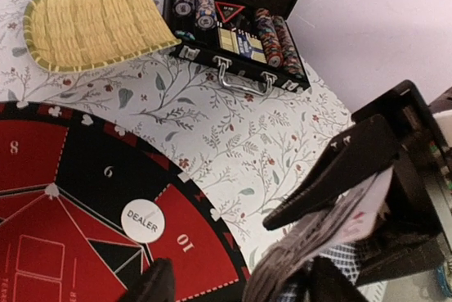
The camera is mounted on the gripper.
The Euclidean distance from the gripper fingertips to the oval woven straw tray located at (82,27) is 38.4cm.
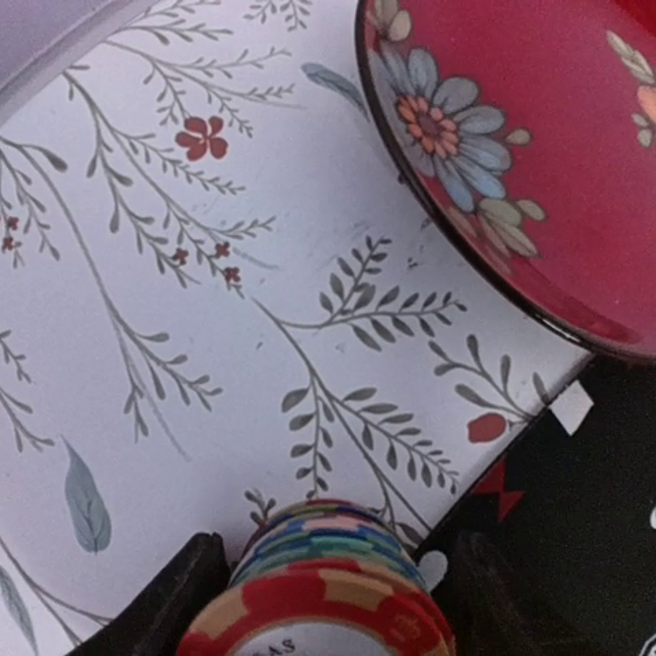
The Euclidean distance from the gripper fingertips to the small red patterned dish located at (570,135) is 12.9cm.
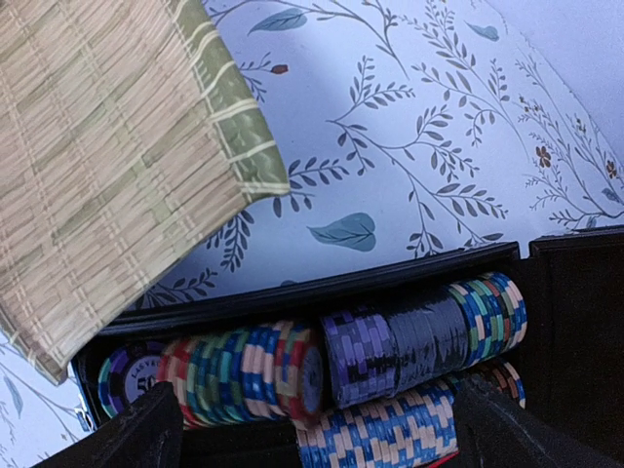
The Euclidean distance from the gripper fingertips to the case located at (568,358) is 12.6cm.
